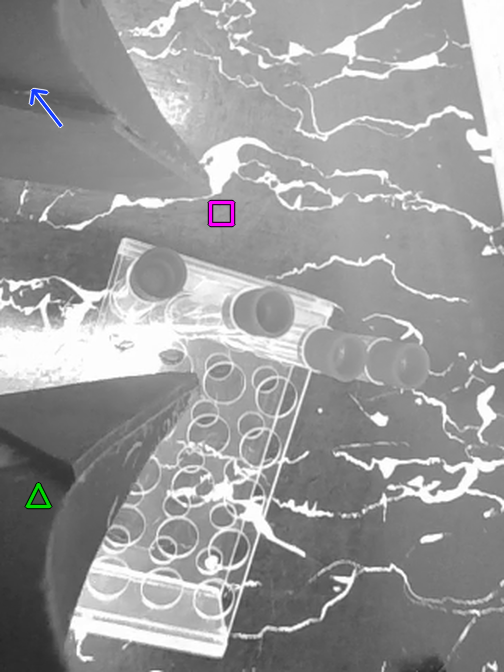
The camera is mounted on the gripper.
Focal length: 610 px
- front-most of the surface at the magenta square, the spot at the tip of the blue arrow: The spot at the tip of the blue arrow.
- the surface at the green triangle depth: 6.5 cm.
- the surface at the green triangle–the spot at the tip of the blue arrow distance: 4.4 cm.
